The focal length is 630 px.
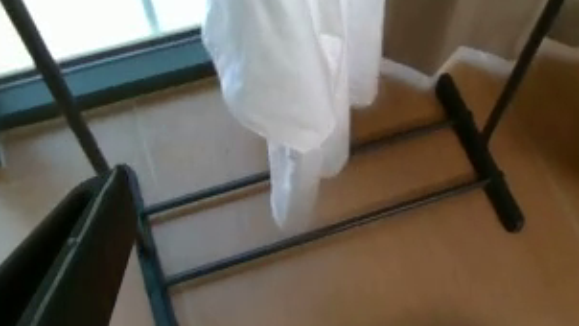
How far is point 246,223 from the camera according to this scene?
1.291m

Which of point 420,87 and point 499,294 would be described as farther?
point 420,87

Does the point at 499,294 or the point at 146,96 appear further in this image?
the point at 146,96

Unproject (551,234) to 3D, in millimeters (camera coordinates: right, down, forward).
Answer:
(551, 151, 1272)

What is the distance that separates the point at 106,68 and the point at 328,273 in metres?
0.699

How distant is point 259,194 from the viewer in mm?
1322

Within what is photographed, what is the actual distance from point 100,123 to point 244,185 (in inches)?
14.39

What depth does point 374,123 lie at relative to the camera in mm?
1400

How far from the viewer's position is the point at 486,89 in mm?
1441

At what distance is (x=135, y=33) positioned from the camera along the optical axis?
1.493 m

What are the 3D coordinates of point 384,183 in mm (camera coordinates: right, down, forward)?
(204, 44, 1329)

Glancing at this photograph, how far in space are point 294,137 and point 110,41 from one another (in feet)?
3.418

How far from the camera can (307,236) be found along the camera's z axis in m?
1.259

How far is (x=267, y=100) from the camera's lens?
52.8 centimetres

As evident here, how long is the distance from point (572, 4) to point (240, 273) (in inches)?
36.69

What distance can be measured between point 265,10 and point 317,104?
0.109 meters

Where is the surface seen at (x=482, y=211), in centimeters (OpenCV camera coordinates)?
(40.9, 10.4, 129.6)

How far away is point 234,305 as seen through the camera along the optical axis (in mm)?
1201

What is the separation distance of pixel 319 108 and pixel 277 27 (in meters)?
0.098

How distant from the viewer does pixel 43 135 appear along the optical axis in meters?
1.384
